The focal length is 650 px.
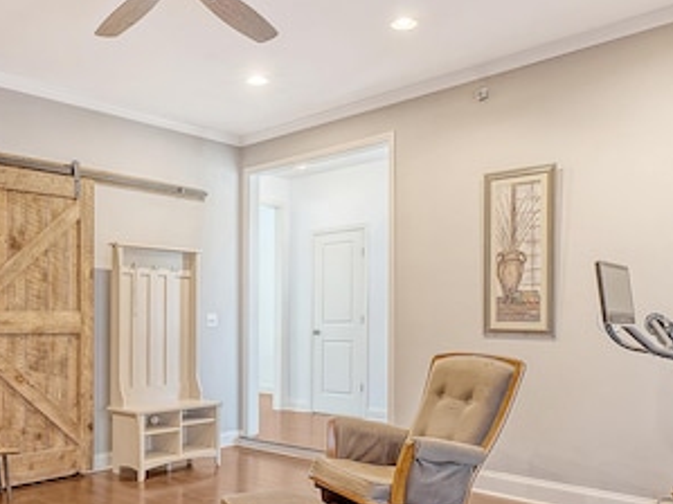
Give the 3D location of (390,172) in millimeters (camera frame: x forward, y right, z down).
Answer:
(5343, 409, -610)

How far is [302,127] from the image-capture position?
6.02 m

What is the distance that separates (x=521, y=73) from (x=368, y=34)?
114 centimetres

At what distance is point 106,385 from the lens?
512 centimetres

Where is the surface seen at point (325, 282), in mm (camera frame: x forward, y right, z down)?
(8241, -172, 420)

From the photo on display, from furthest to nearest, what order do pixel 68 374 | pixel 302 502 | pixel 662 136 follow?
1. pixel 68 374
2. pixel 662 136
3. pixel 302 502

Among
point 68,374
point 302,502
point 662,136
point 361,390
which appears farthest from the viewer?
point 361,390

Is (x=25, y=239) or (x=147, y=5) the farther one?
(x=25, y=239)

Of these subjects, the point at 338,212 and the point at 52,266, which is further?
the point at 338,212

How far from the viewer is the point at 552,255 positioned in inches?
174

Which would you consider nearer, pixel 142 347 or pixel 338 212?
pixel 142 347

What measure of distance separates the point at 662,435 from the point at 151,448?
149 inches

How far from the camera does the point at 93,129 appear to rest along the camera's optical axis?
533 cm

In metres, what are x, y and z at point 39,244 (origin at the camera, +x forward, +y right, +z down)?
(4.81, -2.27, -0.05)

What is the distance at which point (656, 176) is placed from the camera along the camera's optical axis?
4.10 m

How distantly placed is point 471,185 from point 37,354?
3473 millimetres

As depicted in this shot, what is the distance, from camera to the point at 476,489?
4.59 metres

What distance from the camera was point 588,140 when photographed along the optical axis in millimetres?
4366

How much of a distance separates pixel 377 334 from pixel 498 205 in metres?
3.38

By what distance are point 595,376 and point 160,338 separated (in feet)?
11.0

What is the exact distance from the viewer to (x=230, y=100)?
5.43 m

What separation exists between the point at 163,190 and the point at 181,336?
1.31 m

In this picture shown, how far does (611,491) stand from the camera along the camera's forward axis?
4.01m
